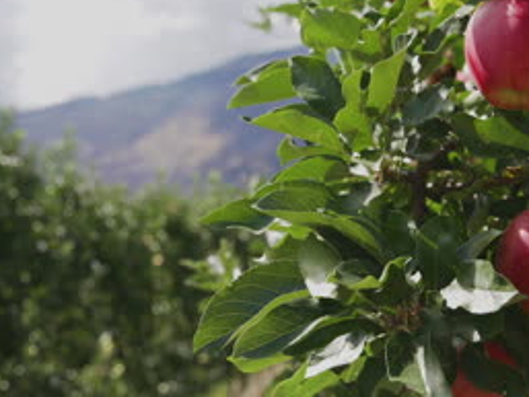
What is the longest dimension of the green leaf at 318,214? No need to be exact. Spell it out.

seventy-six millimetres

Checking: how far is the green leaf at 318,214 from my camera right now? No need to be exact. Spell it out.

seven hundred fifty-eight millimetres

